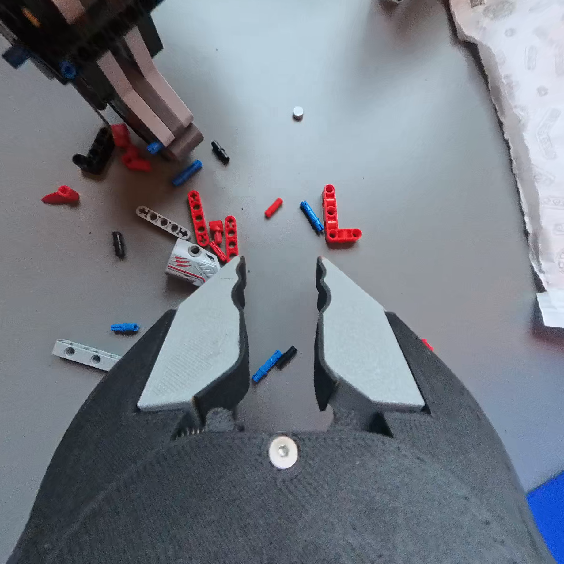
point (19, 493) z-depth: 144 mm
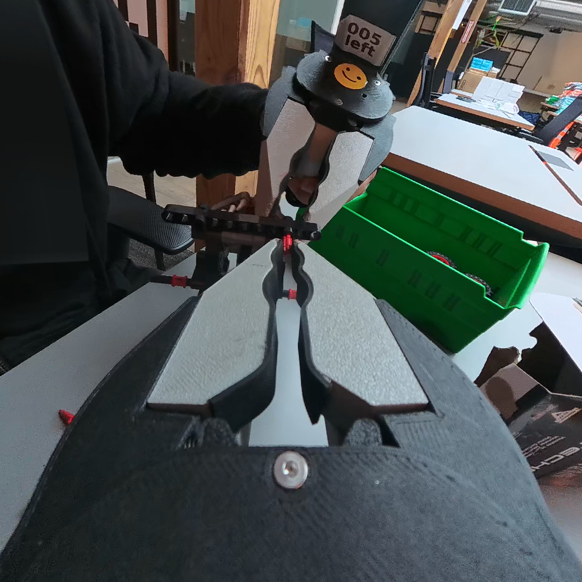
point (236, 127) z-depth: 325 mm
